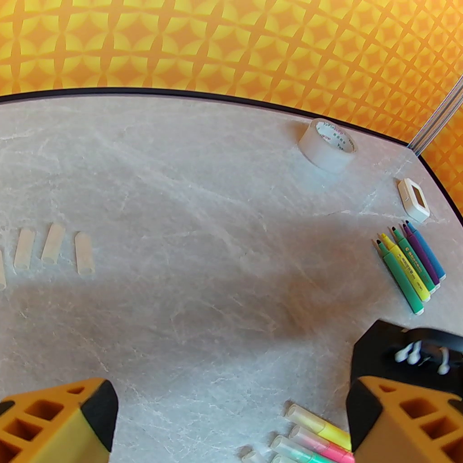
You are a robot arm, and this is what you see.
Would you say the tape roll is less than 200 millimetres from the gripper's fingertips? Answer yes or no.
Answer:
No.
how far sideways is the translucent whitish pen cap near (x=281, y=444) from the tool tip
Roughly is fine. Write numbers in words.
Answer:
Fifty-five millimetres right.
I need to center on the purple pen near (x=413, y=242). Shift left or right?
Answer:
Right.
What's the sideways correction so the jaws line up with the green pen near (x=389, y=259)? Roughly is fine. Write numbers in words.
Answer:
Two hundred forty-two millimetres right.
